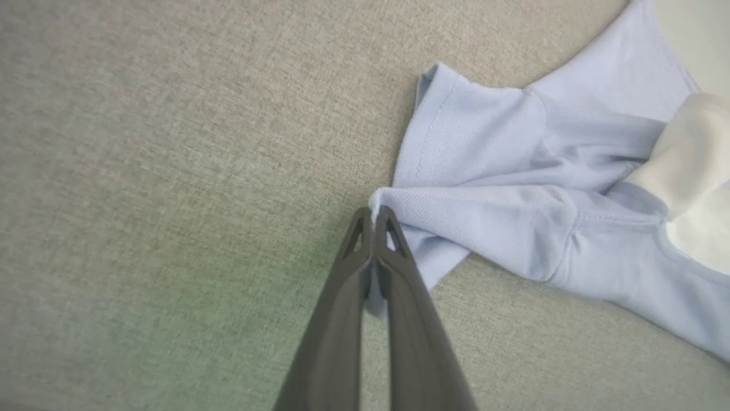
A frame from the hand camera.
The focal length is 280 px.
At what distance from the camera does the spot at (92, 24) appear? About 3.6 inches from the camera.
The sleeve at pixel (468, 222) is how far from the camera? Looks like 4.7 inches.
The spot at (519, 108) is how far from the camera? The spot at (519, 108) sits about 5.6 inches away.
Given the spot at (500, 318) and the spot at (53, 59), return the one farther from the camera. Farther: the spot at (500, 318)
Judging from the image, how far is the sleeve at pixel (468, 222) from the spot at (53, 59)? Around 6.4 inches, point to point.
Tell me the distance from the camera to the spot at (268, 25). 4.4 inches from the camera.
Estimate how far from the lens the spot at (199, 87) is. Approximately 4.0 inches.
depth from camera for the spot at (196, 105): Depth: 3.9 inches.
